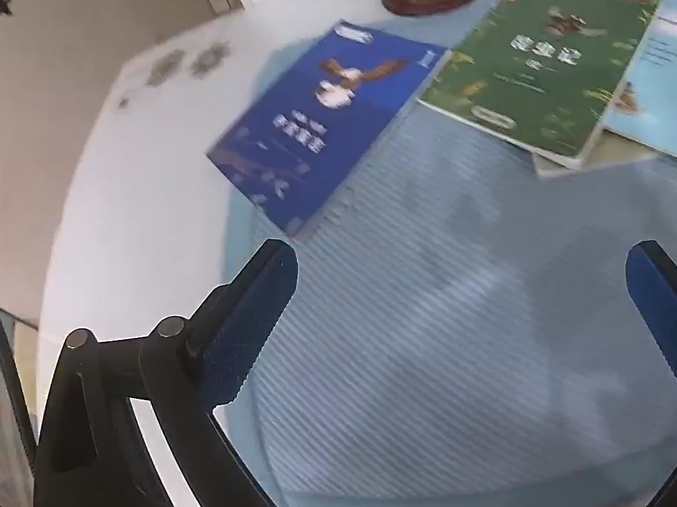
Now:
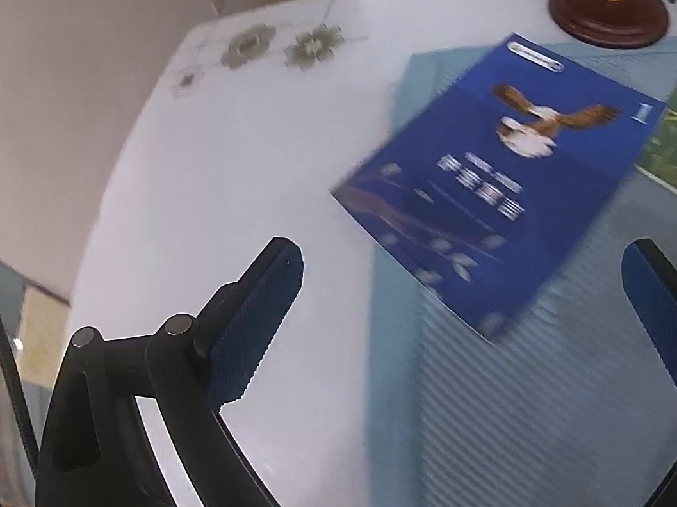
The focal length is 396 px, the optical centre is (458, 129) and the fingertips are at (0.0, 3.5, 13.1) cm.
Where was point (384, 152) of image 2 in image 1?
[241, 121]
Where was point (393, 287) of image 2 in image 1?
[238, 210]
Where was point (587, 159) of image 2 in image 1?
[377, 101]
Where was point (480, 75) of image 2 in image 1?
[312, 55]
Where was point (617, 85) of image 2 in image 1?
[414, 42]
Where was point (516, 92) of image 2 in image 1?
[334, 62]
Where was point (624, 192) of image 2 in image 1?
[404, 120]
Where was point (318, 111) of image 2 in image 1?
[207, 105]
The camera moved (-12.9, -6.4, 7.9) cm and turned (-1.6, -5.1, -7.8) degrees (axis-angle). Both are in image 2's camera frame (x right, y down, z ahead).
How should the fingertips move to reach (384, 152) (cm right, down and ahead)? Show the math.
Same point in image 1: (241, 121)
Lens distortion: too large to triangulate
Estimated depth ≈ 30.6 cm
Right of the camera = (x − centre x) × depth ÷ focal length = (384 − 458) × 30.6 ÷ 396 = -5.7 cm
Down from the camera = (y − centre y) × depth ÷ focal length = (152 − 129) × 30.6 ÷ 396 = 1.8 cm
From the fingertips = (right, down, depth) − fingertips = (-5.7, 1.8, 30.6) − (0.0, 3.5, 13.1) = (-5.7, -1.7, 17.5) cm
Between the fingers? no
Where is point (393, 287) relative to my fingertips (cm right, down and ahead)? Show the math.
Same point in image 1: (238, 210)
Lens distortion: too large to triangulate
Estimated depth ≈ 24.0 cm
Right of the camera ≈ -4.2 cm
Down from the camera ≈ 10.2 cm
From the fingertips = (right, down, depth) − fingertips = (-4.2, 10.2, 24.0) − (0.0, 3.5, 13.1) = (-4.2, 6.7, 10.9) cm
Between the fingers? no
